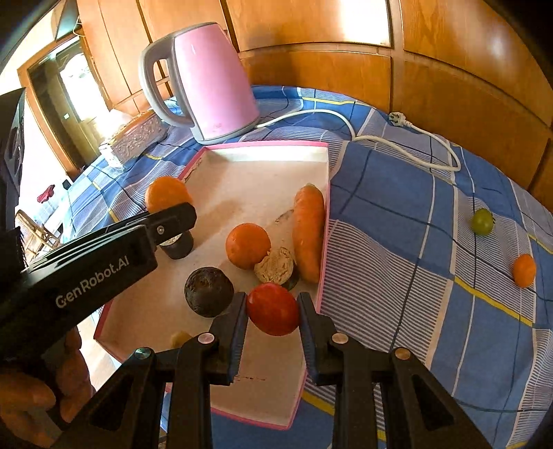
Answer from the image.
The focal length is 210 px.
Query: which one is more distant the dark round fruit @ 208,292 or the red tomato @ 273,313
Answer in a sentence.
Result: Between the dark round fruit @ 208,292 and the red tomato @ 273,313, the object deeper in the scene is the dark round fruit.
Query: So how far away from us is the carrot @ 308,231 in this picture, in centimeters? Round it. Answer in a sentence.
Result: Seen from the camera, the carrot @ 308,231 lies at a depth of 18 cm.
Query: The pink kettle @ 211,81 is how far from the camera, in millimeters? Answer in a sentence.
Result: The pink kettle @ 211,81 lies at roughly 271 mm from the camera.
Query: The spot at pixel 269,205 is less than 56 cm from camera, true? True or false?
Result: true
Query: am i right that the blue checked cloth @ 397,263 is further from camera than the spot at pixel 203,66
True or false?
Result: false
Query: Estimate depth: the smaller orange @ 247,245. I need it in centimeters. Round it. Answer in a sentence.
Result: The smaller orange @ 247,245 has a depth from the camera of 17 cm.
